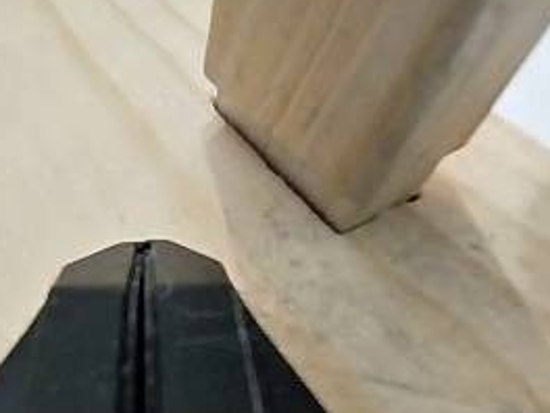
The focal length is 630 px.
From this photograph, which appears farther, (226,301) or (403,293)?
(403,293)

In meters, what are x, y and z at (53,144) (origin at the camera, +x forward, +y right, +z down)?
(0.125, -0.046, -0.013)

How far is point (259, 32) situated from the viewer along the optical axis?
0.103m

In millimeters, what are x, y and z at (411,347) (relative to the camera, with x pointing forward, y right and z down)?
(95, 19, 20)

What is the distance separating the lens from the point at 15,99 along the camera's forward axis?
13.4 cm

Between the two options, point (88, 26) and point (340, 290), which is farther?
point (88, 26)

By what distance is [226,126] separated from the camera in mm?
125

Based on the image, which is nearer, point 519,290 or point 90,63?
point 519,290

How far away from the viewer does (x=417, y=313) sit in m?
0.098

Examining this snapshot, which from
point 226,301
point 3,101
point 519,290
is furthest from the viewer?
point 3,101

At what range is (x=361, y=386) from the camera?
0.302 ft

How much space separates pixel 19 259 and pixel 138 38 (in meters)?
0.062

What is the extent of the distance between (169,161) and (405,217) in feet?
0.143

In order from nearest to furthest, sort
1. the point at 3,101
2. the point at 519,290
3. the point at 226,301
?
1. the point at 226,301
2. the point at 519,290
3. the point at 3,101

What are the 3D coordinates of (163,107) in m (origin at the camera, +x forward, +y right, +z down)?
(0.129, -0.023, -0.021)

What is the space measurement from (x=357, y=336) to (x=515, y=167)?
0.040 meters

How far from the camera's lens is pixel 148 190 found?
117 mm

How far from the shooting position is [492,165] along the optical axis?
11.4 centimetres

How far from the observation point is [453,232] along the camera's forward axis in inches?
4.19

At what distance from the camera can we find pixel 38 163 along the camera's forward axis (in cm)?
12.3

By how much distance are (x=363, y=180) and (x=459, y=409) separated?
0.034 metres
